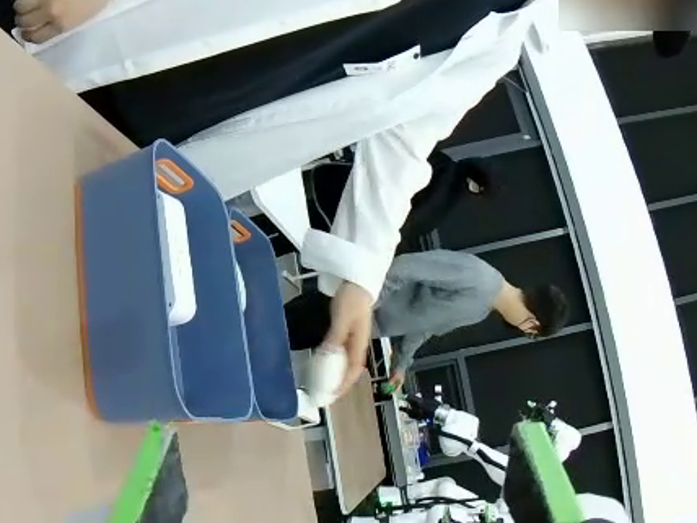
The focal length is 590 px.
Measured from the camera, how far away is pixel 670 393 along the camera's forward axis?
11.244 ft

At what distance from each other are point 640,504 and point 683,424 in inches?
23.22

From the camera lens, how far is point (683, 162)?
12.454ft

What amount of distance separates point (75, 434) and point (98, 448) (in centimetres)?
3.4

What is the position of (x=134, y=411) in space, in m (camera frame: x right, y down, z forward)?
(-0.187, 0.131, 0.482)

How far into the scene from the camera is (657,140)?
152.29 inches

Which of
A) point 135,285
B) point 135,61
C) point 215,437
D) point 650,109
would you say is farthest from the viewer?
point 650,109

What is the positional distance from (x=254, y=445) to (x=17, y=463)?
53.3cm

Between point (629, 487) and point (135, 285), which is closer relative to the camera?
point (135, 285)

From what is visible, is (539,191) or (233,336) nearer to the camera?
(233,336)

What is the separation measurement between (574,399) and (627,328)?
1.927ft

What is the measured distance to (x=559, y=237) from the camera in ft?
12.634

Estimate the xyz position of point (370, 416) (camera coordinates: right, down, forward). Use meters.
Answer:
(0.097, 0.663, 2.479)

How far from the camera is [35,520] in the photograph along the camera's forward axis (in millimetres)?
366

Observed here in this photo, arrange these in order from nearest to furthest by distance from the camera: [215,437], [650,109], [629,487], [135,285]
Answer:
[135,285]
[215,437]
[629,487]
[650,109]

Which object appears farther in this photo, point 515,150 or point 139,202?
point 515,150

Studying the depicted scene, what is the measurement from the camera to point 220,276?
69.4 centimetres

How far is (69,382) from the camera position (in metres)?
0.464

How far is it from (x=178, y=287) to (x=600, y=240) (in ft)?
12.027

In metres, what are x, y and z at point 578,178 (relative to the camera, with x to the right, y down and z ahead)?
(1.591, -0.576, 3.847)

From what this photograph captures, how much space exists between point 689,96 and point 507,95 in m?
1.473

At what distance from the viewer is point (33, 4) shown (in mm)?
548

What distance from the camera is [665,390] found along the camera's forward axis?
343.5 centimetres
